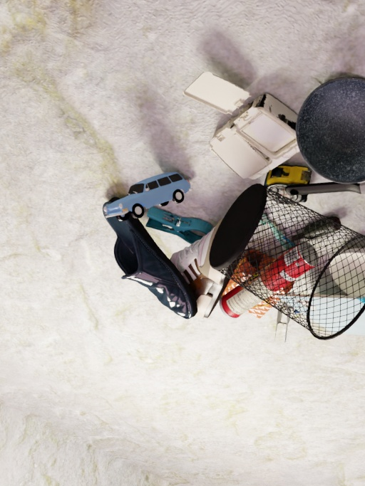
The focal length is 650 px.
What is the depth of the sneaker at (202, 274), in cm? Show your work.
Opposite edges: (208, 233), (207, 317)
Real size across the view ≈ 15.1 cm
Size in pixels = √((208 - 207)² + (317 - 233)²) = 84 px
Distance from the camera = focal length × real size / size in pixels = 650 × 15.1 / 84 = 116.8 cm
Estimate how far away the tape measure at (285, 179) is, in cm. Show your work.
Opposite edges: (264, 181), (310, 181)
Real size across the view ≈ 7.1 cm
Size in pixels = 310 - 264 = 46 px
Distance from the camera = focal length × real size / size in pixels = 650 × 7.1 / 46 = 100.3 cm
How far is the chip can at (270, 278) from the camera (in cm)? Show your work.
Opposite edges: (226, 314), (315, 250)
Real size across the view ≈ 20.0 cm
Size in pixels = √((315 - 226)² + (314 - 250)²) = 110 px
Distance from the camera = focal length × real size / size in pixels = 650 × 20.0 / 110 = 118.2 cm
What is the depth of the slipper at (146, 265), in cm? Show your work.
Opposite edges: (108, 217), (187, 318)
Real size across the view ≈ 23.5 cm
Size in pixels = √((187 - 108)² + (318 - 217)²) = 128 px
Distance from the camera = focal length × real size / size in pixels = 650 × 23.5 / 128 = 119.3 cm
